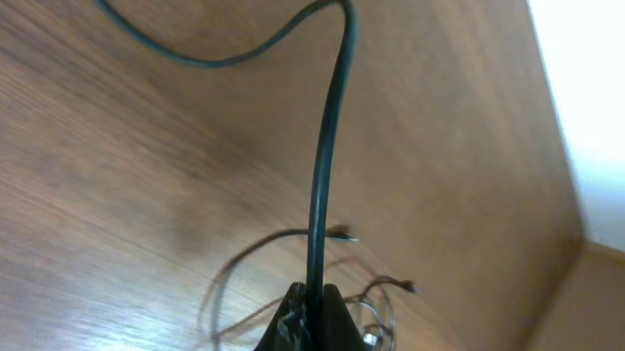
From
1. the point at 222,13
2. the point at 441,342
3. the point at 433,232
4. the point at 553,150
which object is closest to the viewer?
the point at 222,13

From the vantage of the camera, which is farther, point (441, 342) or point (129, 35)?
point (441, 342)

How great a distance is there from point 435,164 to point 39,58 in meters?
0.376

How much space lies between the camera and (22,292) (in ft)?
0.706

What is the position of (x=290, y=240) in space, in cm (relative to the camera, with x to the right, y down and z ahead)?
(-2.1, 6.1, 32.1)

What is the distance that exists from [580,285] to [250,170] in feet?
3.125

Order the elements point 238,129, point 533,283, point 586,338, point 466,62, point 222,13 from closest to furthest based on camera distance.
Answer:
point 222,13
point 238,129
point 466,62
point 533,283
point 586,338

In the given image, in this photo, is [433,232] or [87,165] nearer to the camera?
[87,165]

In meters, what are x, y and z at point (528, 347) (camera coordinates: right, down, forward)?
(0.523, 0.417, 0.804)

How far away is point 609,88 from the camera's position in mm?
472

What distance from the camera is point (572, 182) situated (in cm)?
68.8

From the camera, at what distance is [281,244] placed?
1.037 ft

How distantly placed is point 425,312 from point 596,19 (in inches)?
17.24

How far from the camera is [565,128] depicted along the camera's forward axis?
0.592 metres

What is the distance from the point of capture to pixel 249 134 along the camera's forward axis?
0.891 feet

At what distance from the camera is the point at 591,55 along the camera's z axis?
448 mm

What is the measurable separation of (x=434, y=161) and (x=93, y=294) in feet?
1.179

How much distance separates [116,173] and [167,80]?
0.229 ft

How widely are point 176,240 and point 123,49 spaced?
136 mm

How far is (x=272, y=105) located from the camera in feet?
0.906

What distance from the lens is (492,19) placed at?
0.404 m

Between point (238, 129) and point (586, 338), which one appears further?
point (586, 338)

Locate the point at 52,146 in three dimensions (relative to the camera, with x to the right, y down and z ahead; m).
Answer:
(-0.154, -0.017, 0.205)
